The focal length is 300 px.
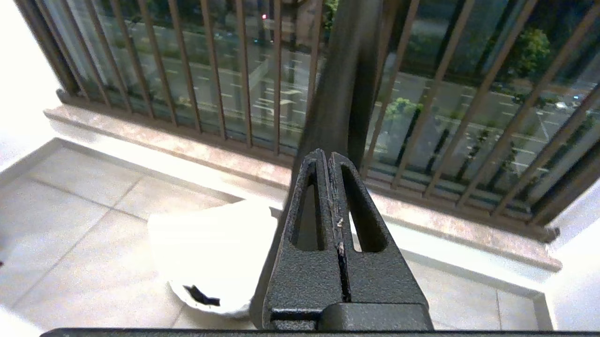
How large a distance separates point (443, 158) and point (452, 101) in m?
0.233

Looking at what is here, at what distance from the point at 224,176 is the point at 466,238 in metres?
1.062

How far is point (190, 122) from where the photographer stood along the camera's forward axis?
1423 mm

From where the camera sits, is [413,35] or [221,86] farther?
[221,86]

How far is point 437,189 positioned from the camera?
1.195m

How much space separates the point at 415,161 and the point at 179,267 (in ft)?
2.935

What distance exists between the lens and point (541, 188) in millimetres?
1095

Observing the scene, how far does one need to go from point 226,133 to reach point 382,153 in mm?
686

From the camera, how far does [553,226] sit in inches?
44.23

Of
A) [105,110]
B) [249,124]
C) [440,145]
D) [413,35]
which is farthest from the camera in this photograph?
[105,110]

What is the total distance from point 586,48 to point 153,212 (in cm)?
168.0

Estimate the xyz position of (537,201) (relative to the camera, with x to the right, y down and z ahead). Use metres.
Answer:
(0.873, 0.131, 1.132)

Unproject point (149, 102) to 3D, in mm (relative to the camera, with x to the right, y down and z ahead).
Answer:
(-706, -295, 1388)

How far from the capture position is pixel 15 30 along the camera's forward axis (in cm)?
131.9

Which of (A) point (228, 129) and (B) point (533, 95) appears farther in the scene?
(A) point (228, 129)

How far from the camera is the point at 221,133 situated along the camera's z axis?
1364 mm

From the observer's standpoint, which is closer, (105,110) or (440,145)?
(440,145)

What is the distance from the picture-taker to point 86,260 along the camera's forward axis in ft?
4.241

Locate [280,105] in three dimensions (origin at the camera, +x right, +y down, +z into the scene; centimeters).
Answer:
(-8.8, -24.0, 117.6)

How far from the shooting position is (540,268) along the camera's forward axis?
1.113 metres

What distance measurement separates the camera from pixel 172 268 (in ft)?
3.034

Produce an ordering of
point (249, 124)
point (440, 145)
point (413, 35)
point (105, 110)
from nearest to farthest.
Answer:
point (413, 35)
point (440, 145)
point (249, 124)
point (105, 110)

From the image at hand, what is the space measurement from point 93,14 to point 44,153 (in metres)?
0.961
